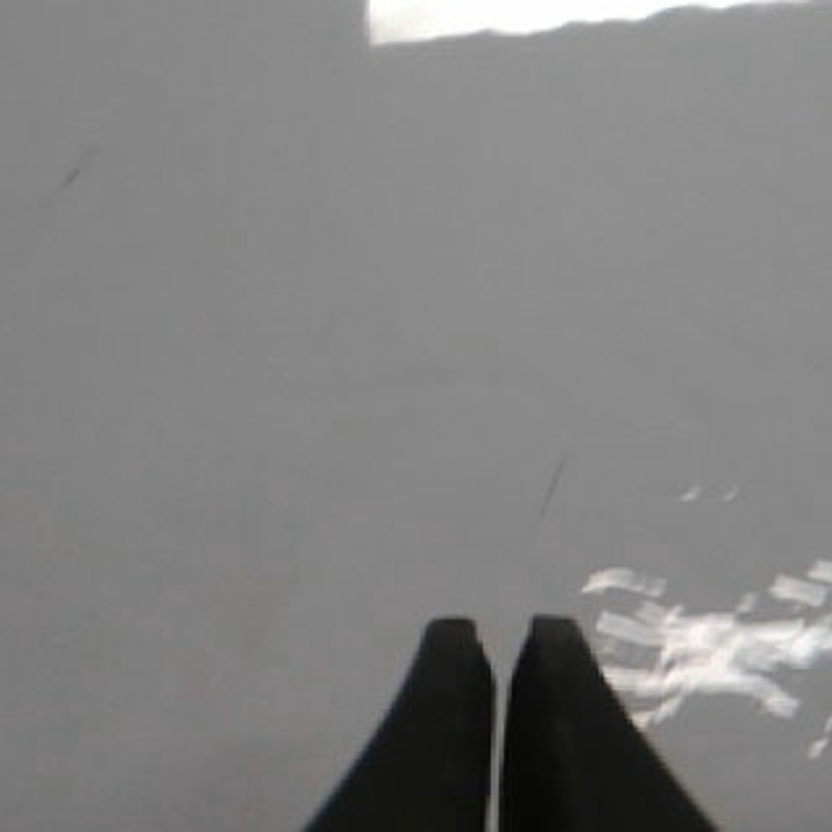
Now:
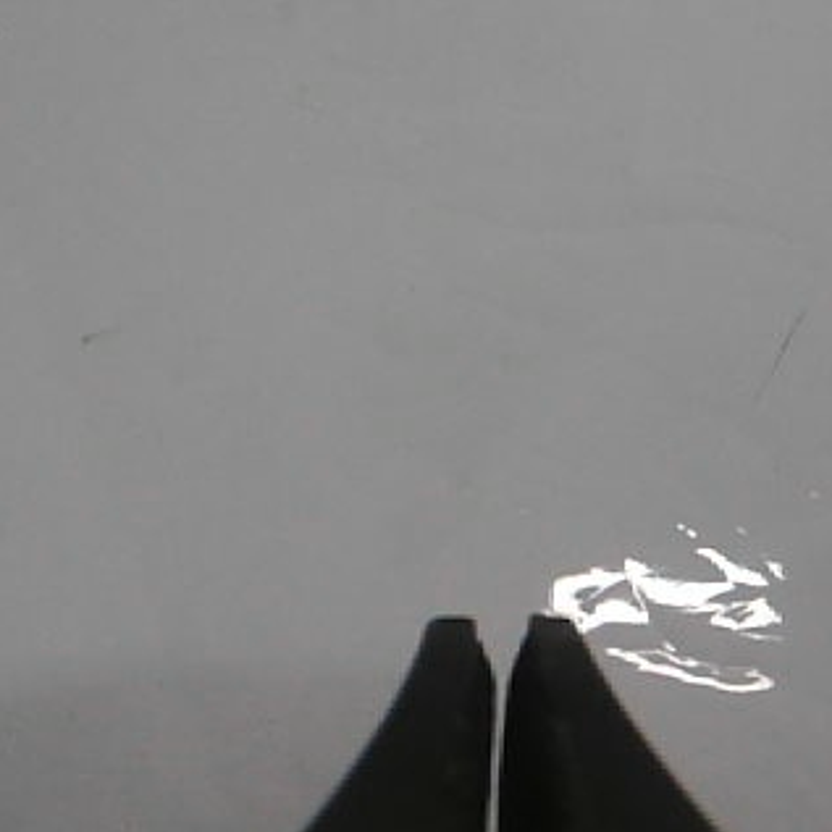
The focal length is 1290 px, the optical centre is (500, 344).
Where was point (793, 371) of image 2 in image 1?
[554, 515]
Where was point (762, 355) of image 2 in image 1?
[525, 502]
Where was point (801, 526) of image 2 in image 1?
hidden
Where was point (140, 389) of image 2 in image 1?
out of view
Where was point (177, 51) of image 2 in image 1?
out of view
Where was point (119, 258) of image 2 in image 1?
out of view
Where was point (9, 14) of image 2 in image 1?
out of view
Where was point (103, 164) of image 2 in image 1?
out of view
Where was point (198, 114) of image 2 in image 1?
out of view
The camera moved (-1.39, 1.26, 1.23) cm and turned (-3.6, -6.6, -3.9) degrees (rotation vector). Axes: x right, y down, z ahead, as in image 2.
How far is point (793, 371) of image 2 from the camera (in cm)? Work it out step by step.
Same point in image 1: (554, 515)
Lens distortion: small
With the camera's turn undone = (554, 515) rotated by (3.6, 6.6, 3.9) degrees = (694, 443)
Shift in x = 694 - 793 = -99 px
Pixels from centre = 694 - 500 = 194 px
Depth = (focal length * move right - pixels from centre * move ahead) / shift = (1290 * (-1.39) - 194 * 1.23) / (-99) = (-1793.1 - 238.62) / (-99) = -2031.72 / (-99) = 20.5 cm
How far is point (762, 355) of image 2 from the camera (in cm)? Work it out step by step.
Same point in image 1: (525, 502)
Lens distortion: small
With the camera's turn undone = (525, 502) rotated by (3.6, 6.6, 3.9) degrees = (666, 428)
Shift in x = 666 - 762 = -96 px
Pixels from centre = 666 - 500 = 166 px
Depth = (focal length * move right - pixels from centre * move ahead) / shift = (1290 * (-1.39) - 166 * 1.23) / (-96) = (-1793.1 - 204.18) / (-96) = -1997.28 / (-96) = 20.8 cm
